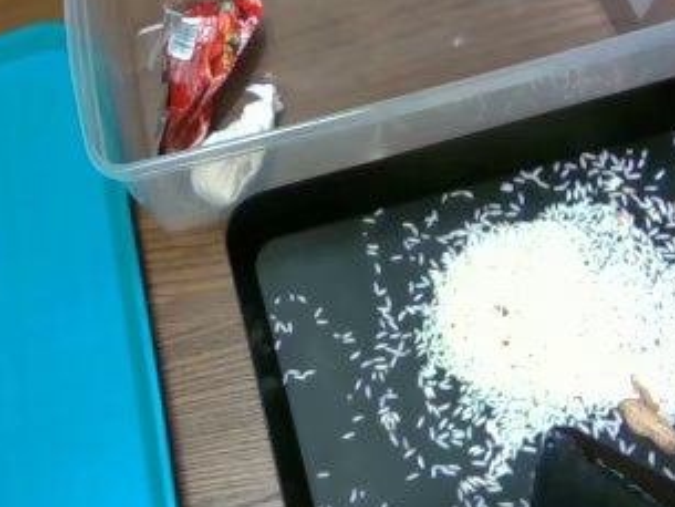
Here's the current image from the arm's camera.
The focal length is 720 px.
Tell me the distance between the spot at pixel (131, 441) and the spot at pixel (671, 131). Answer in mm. 334 millimeters.
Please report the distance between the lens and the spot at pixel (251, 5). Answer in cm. 45.2 centimeters.
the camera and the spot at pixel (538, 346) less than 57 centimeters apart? Yep.
